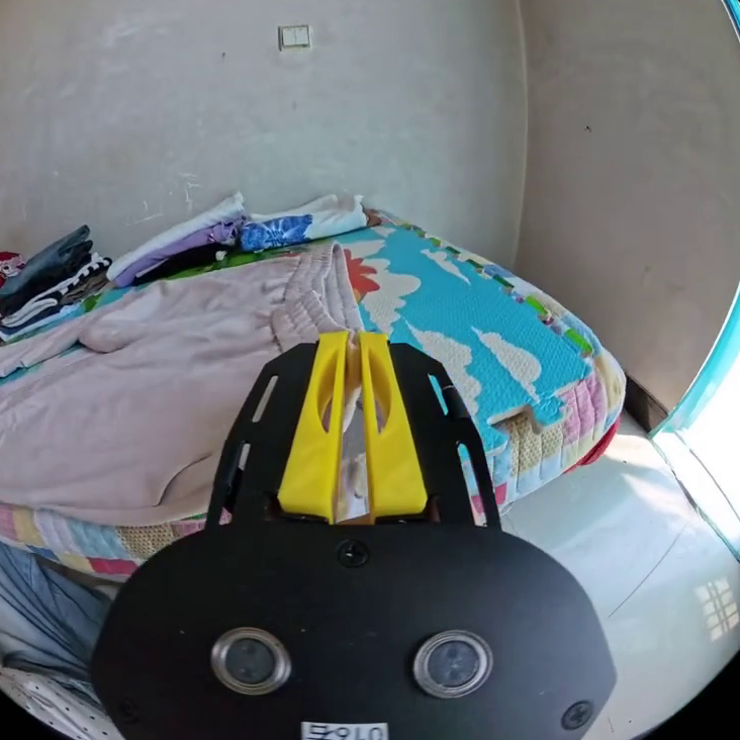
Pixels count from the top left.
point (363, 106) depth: 0.99 m
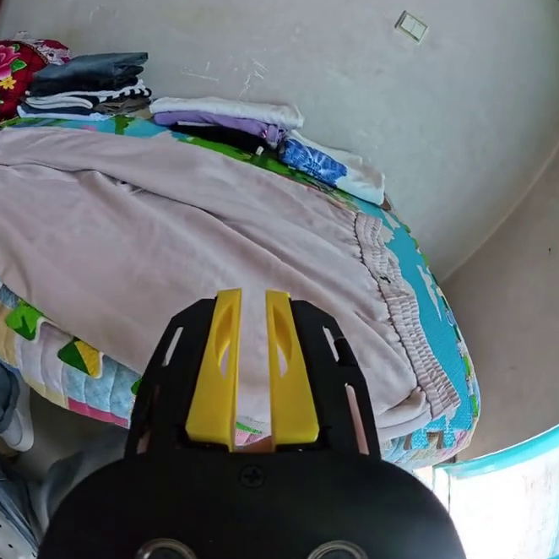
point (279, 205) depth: 0.59 m
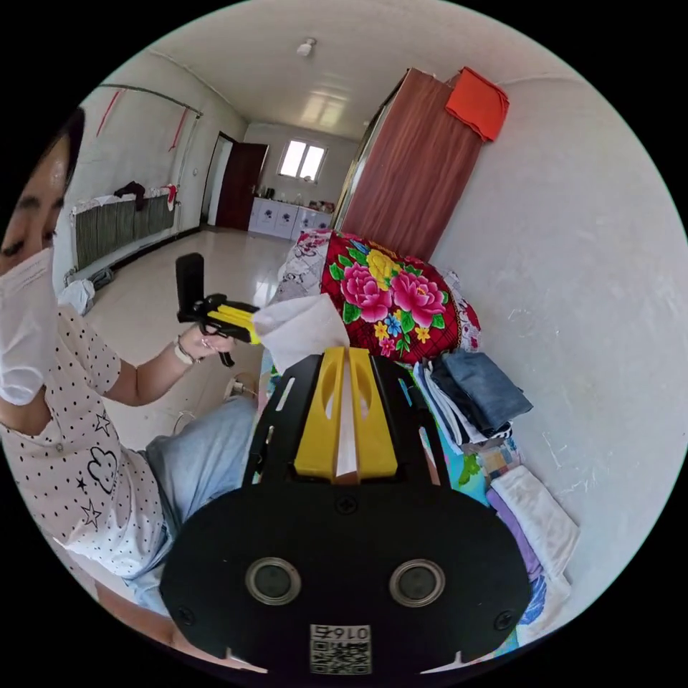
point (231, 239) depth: 4.10 m
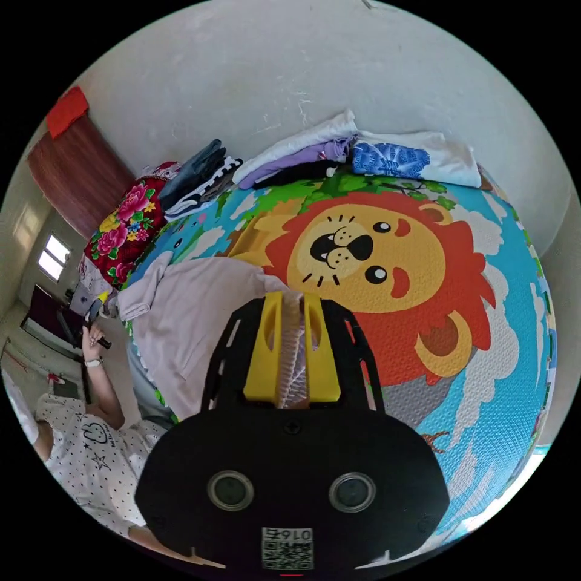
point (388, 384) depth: 0.21 m
